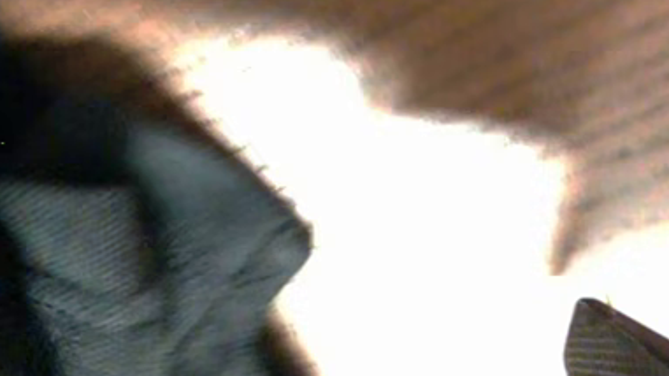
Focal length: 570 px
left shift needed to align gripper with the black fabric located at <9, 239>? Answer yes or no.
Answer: Yes.
